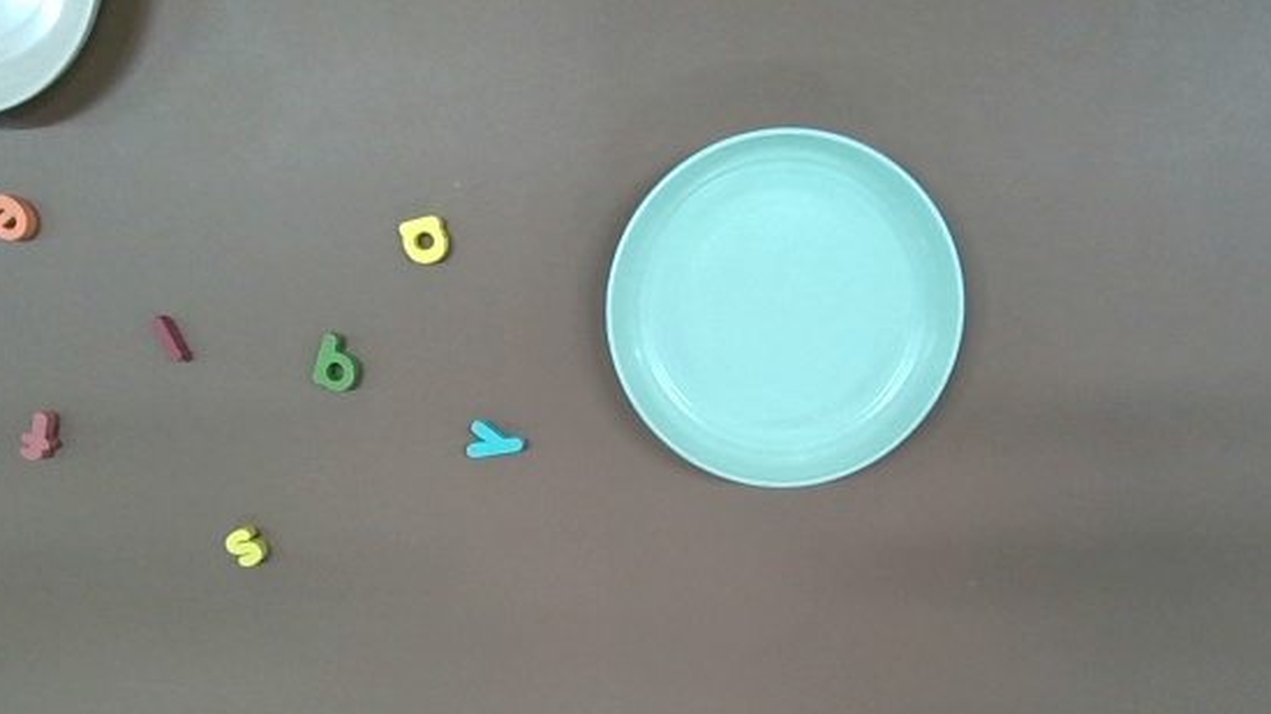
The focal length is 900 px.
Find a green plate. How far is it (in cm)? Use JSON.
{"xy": [782, 308], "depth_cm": 51.9}
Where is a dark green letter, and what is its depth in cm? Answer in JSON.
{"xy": [338, 361], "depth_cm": 53.7}
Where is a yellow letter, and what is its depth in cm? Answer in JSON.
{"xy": [421, 239], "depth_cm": 51.9}
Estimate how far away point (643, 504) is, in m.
0.563
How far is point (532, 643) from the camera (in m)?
0.595
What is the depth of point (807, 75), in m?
0.486
